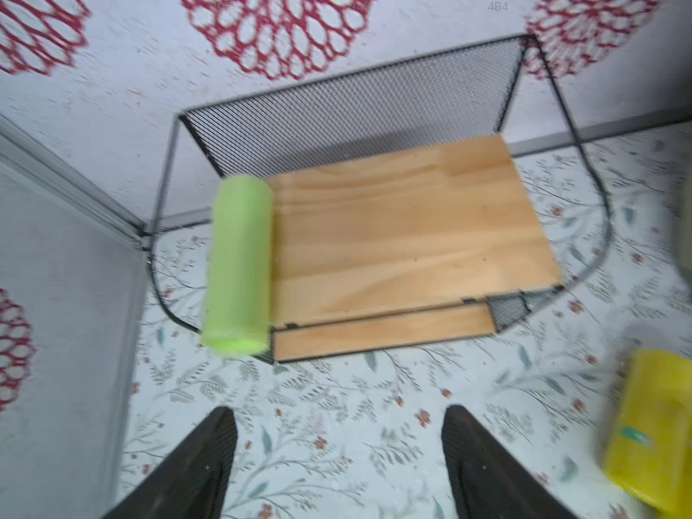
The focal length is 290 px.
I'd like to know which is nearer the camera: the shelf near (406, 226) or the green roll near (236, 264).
the green roll
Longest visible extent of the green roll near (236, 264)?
0.140 m
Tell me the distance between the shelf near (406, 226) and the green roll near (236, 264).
0.143 m
